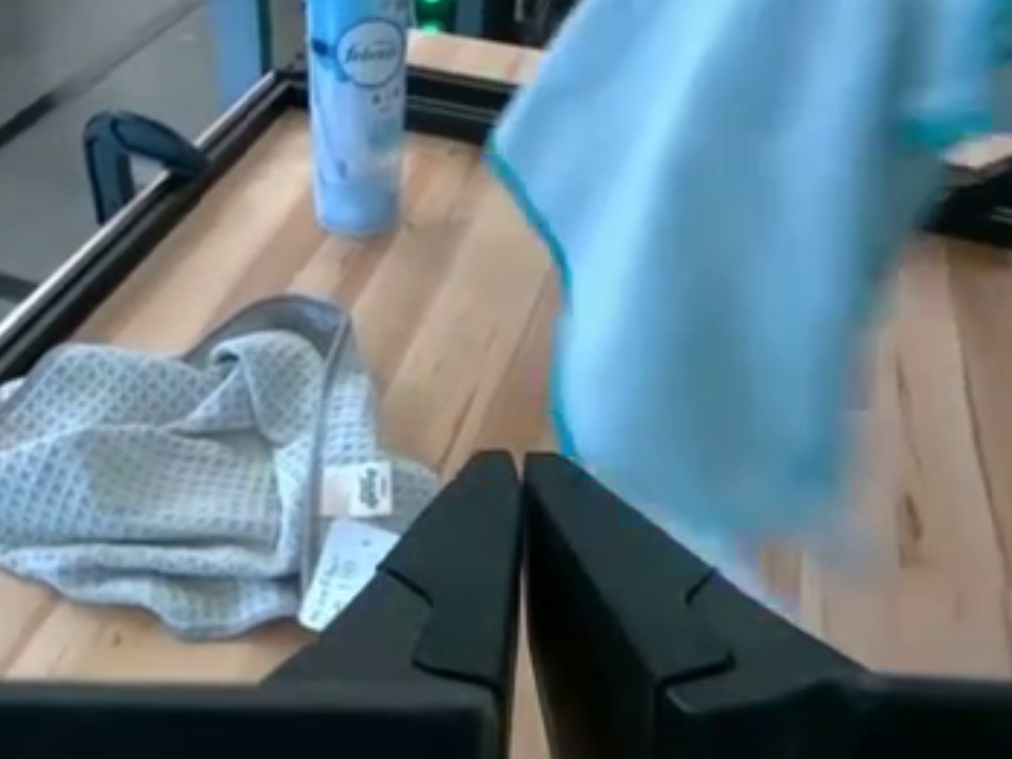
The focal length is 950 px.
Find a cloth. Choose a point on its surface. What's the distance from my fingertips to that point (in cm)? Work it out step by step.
Where the fingertips would meet: pixel (527, 501), depth: about 11.0 cm
Cloth: pixel (132, 484), depth: about 42.7 cm
Ahead = object depth - fingertip depth = 42.7 - 11.0 = 31.7 cm
Right of the fingertips: about -15.0 cm
Down from the fingertips: about 4.8 cm
Straight-line distance = sqrt(ahead^2 + right^2 + down^2) = sqrt(31.7^2 + (-15.0)^2 + 4.8^2) = 35.4 cm
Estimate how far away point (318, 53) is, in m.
0.556
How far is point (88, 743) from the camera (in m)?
0.034
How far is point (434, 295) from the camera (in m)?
0.588
